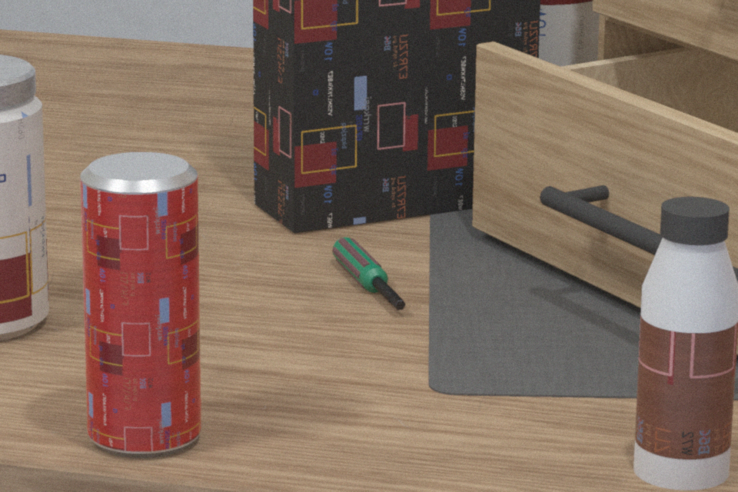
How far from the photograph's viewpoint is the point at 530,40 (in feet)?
4.932

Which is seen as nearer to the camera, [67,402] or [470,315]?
[67,402]

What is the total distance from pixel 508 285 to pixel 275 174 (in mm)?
174

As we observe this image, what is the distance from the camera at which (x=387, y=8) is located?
1456 mm

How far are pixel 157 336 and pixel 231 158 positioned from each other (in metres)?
0.485

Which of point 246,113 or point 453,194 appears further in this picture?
point 246,113

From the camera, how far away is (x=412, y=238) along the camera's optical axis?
147.1 cm

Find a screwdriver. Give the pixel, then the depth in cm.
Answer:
[365, 270], 137.9 cm

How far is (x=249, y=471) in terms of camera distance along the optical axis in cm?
115.4

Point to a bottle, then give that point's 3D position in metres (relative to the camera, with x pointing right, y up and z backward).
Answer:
(687,350), at (0.141, -0.046, -1.117)

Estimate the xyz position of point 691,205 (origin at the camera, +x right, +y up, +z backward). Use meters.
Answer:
(0.143, 0.018, -1.120)

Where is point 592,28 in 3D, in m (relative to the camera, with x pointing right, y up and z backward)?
(0.139, 0.135, -1.576)

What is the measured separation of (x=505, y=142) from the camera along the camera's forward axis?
1423 millimetres

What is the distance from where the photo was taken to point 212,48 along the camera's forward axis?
1.888 meters

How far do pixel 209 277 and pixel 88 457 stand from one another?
0.253 metres

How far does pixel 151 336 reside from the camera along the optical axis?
1.144m

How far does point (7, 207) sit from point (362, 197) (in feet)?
0.892

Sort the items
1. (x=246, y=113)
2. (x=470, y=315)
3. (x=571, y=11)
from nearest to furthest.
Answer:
(x=470, y=315), (x=571, y=11), (x=246, y=113)

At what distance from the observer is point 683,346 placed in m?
1.116
